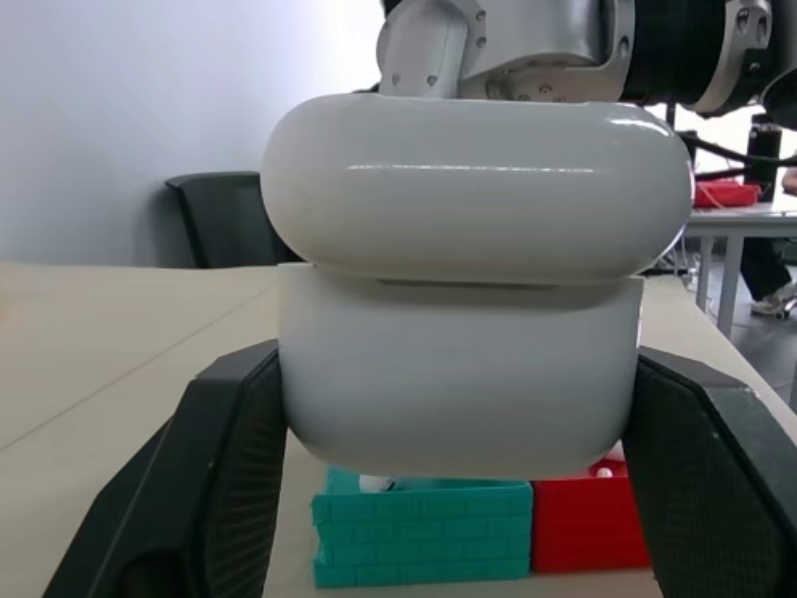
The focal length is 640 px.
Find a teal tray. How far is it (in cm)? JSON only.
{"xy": [431, 529], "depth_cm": 21.2}
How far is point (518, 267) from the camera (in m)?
0.08
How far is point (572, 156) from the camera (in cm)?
7.6
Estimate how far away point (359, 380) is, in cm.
8.6
